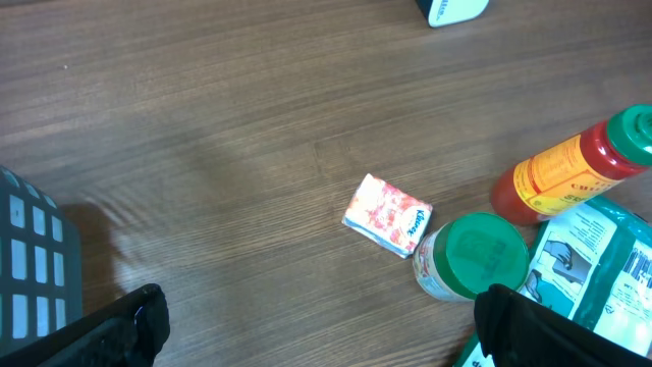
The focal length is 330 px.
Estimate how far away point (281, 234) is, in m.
0.329
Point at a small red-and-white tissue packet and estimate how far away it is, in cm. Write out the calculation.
Pixel: (385, 214)
Edges: (352, 198), (422, 234)
Size in pixels = √((422 - 352)² + (234 - 198)²) = 79 px
Real size ≈ 7.4 cm
Depth = focal length × real size / size in pixels = 330 × 7.4 / 79 = 30.9 cm
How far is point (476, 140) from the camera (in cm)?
38.2
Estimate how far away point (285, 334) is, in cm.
29.7
